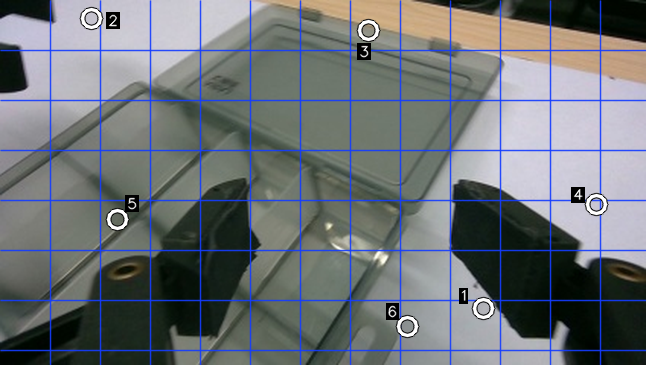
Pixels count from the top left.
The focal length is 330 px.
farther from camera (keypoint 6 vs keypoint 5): keypoint 5
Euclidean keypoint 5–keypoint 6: 17.1 cm
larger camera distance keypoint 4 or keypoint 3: keypoint 3
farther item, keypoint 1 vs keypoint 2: keypoint 2
